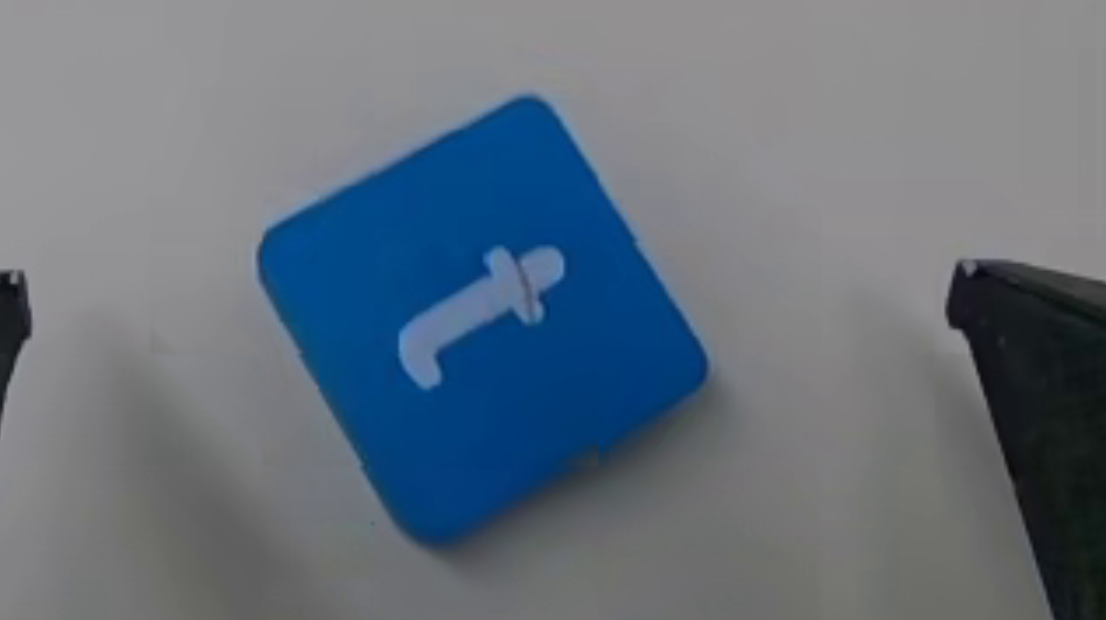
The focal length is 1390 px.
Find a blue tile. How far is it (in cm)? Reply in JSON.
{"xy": [481, 317], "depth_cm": 11.1}
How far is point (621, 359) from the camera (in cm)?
11.0
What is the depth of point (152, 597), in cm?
11.3
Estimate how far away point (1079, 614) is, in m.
0.084
